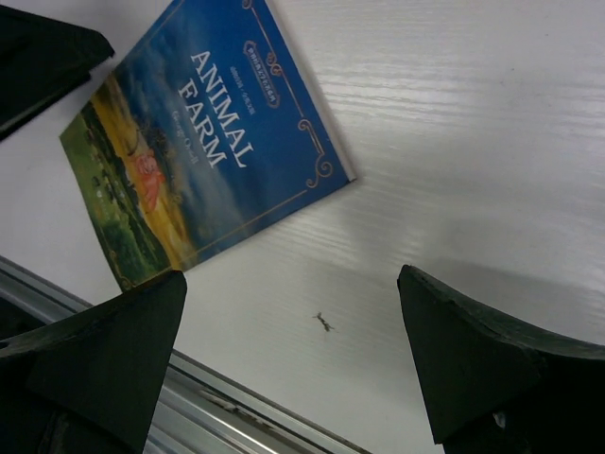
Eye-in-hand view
From the lens, pixel [364, 212] is about 19 centimeters away.
The depth of pixel [165, 71] is 23 centimeters.
The estimated distance from pixel [359, 82] to pixel [364, 212] is 6 centimeters.
